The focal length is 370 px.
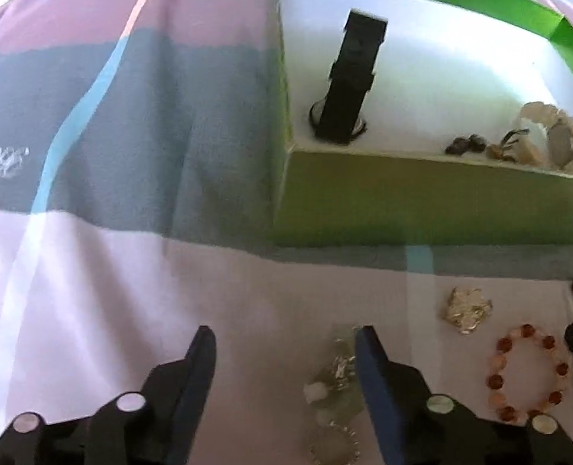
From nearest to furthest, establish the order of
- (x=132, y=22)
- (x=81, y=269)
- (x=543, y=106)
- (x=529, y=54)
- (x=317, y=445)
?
(x=317, y=445) < (x=81, y=269) < (x=543, y=106) < (x=132, y=22) < (x=529, y=54)

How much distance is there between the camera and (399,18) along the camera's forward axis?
25.6 cm

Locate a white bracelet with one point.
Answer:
(550, 131)

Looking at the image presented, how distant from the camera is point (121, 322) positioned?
5.76 inches

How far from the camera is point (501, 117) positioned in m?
0.237

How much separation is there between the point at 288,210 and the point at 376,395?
78 millimetres

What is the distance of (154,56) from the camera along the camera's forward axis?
221 millimetres

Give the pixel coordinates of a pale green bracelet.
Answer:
(335, 398)

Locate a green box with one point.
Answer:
(462,203)

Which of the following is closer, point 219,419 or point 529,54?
point 219,419

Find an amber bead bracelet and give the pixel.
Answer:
(528,374)

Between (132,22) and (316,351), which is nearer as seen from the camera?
(316,351)

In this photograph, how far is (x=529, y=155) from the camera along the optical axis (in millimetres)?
200

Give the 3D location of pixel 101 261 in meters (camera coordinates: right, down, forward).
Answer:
(-0.088, 0.013, 0.158)

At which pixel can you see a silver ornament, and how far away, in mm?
[468, 310], 166 mm

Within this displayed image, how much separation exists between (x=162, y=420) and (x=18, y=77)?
0.286 m

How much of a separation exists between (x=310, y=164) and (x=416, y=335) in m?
0.098

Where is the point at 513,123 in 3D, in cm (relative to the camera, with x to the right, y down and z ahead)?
(17.5, -8.6, 23.4)

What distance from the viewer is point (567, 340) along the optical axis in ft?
0.478

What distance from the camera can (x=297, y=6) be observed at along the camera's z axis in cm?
24.7

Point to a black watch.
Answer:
(353,79)

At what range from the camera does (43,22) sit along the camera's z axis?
0.816 ft

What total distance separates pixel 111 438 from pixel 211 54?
9.43 inches
